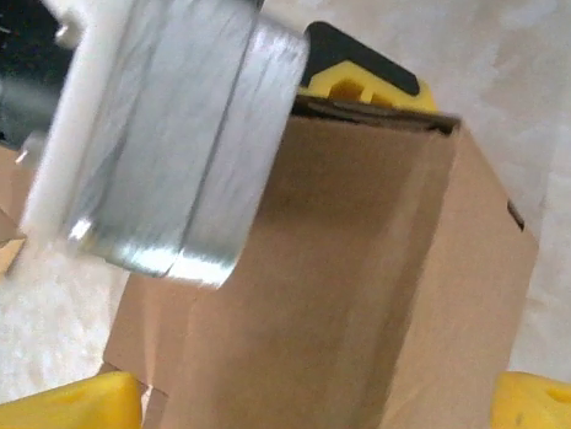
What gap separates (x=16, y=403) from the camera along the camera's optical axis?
79 mm

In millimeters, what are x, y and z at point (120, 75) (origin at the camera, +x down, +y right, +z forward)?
(-18, -21, 63)

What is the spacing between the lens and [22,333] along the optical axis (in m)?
0.411

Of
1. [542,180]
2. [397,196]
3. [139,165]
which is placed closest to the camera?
[139,165]

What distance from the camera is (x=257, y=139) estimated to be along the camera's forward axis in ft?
0.228

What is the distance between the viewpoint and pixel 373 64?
138 mm

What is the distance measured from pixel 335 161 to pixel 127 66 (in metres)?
0.051

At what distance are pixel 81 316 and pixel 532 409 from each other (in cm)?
35.9

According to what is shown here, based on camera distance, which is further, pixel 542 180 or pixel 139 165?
pixel 542 180

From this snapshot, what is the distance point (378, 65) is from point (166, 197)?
95mm

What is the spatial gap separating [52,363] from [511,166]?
35.6 cm

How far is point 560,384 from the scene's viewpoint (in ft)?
0.268

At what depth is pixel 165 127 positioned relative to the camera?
0.065 meters

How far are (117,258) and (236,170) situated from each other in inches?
0.80

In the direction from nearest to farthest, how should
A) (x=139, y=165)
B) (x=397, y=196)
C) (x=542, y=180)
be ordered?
1. (x=139, y=165)
2. (x=397, y=196)
3. (x=542, y=180)

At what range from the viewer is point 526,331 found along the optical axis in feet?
0.672

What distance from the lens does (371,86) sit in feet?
0.452

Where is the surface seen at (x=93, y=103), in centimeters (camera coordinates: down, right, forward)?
(-1.4, -2.4, 6.3)

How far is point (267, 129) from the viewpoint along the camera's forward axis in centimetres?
7.0

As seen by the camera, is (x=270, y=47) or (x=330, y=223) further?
(x=330, y=223)

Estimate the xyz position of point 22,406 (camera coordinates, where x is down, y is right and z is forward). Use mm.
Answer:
(30, -41, 78)
